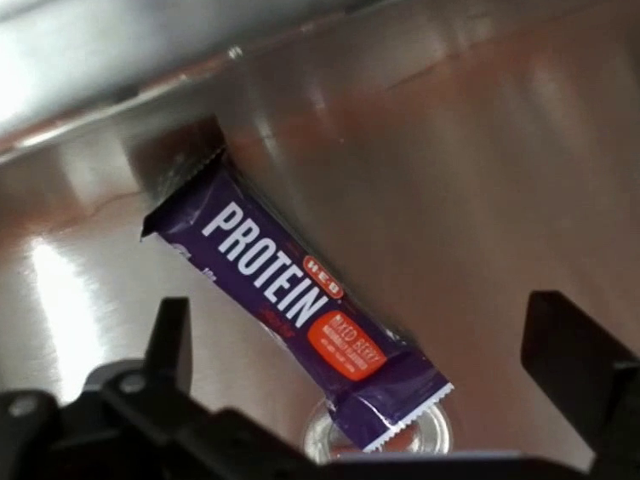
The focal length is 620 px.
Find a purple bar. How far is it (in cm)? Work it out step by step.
Pixel: (380, 380)
Endpoints: (178, 189), (411, 420)
Span in pixels = sqrt((411 - 178)**2 + (420 - 189)**2) = 328 px
Actual span ~ 13.7 cm
Depth = focal length * actual span / span in pixels = 620 * 13.7 / 328 = 25.9 cm
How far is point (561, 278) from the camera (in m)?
0.261
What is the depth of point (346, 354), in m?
0.256
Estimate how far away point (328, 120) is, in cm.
24.5
